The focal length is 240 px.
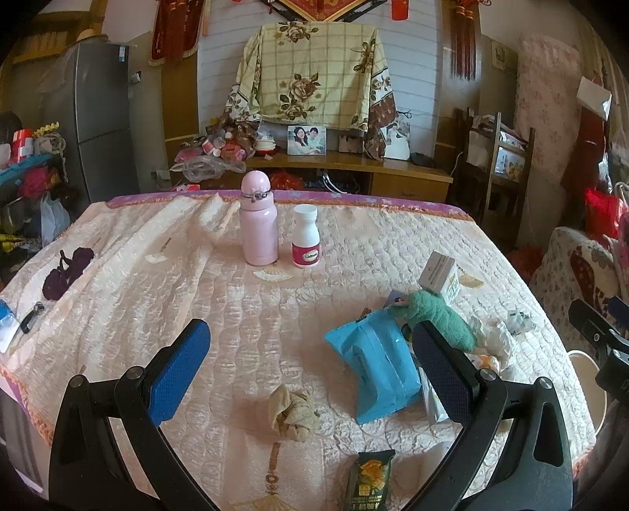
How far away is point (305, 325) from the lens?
0.324 metres

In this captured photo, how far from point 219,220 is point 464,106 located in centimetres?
179.9

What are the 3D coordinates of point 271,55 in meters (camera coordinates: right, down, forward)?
(-0.248, -1.243, 1.091)

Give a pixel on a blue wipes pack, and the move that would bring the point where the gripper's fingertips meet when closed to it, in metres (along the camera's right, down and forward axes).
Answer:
(374, 370), offset (0.065, 0.082, 0.096)

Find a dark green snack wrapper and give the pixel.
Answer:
[370, 480]

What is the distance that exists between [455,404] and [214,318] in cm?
32.7

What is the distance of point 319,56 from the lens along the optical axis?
1.091 meters

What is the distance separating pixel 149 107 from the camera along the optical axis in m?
1.316

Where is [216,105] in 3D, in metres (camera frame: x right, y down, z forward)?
(-0.662, -1.060, 1.354)

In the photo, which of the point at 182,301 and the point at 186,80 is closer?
the point at 182,301

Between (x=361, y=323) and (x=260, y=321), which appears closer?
(x=361, y=323)

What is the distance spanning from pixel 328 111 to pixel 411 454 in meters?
1.598

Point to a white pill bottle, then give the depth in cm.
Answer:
(306, 238), 39.9 cm

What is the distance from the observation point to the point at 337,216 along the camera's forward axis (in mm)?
612

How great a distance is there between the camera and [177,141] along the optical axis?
4.908 ft

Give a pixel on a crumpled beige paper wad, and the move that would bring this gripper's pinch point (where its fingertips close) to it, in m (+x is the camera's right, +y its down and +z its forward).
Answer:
(293, 413), offset (-0.016, 0.109, 0.059)

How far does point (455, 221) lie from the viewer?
2.073 ft

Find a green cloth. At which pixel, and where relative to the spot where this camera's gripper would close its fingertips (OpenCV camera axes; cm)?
[440, 318], offset (14.9, 3.6, 11.4)

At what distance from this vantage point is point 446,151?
4.742 feet

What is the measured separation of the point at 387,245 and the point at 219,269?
343mm

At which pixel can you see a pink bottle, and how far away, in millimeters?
[258,224], 384 millimeters

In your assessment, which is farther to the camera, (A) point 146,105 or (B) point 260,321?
(A) point 146,105

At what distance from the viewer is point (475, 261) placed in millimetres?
463
